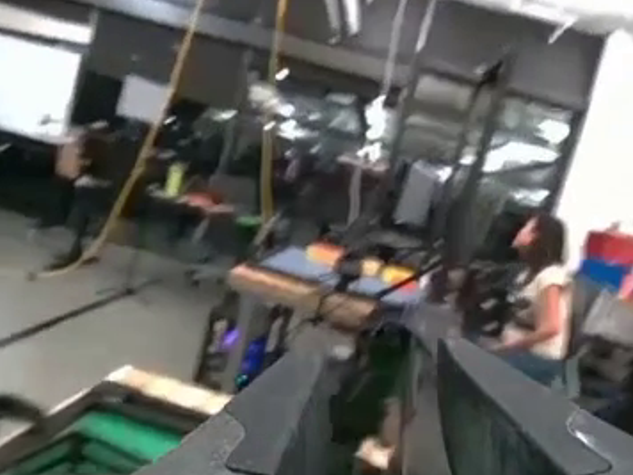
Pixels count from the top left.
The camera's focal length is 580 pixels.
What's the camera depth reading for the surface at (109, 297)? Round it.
Close to 14ft.
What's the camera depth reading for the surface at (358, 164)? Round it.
Close to 15ft.
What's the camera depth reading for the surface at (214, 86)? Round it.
Close to 15ft.
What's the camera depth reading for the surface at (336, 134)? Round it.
Close to 15ft.
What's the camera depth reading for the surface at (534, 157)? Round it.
Close to 15ft.
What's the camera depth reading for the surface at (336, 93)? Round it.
Close to 15ft.
